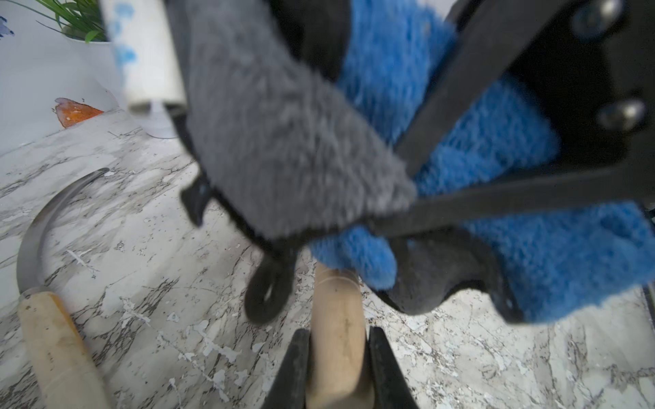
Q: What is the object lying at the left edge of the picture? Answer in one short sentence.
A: It is a sickle with a curved metal blade and a wooden handle.
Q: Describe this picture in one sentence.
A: Blurry blue and grey fuzzy material and black gripper parts fill the upper part of the view, above a marble-patterned surface with a sickle on the left, a wooden handle at the bottom and a potted plant in the back corner.
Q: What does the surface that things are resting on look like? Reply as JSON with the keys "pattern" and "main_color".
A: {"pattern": "marble-like with dark veins", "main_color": "white"}
Q: The spot at pixel 580,363 vs the spot at pixel 339,368, which is nearer the lens? Answer in a sentence.
A: Depth-wise, of the spot at pixel 580,363 and the spot at pixel 339,368, the nearer is the spot at pixel 339,368.
